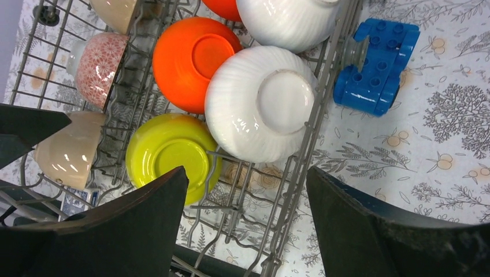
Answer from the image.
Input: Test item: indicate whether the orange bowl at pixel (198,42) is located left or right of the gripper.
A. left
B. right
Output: A.
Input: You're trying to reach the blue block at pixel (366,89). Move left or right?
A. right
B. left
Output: A.
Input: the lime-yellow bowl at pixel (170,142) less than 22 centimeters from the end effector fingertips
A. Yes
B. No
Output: A.
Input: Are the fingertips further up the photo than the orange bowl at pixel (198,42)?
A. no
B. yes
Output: A.
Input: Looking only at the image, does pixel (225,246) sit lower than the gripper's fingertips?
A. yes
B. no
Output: A.
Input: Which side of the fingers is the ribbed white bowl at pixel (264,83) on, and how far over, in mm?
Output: right: 14 millimeters
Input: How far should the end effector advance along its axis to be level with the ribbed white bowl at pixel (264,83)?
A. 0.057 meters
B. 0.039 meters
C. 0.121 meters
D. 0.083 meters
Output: D.
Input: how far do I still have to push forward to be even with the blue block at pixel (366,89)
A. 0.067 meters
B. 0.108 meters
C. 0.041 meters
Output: B.
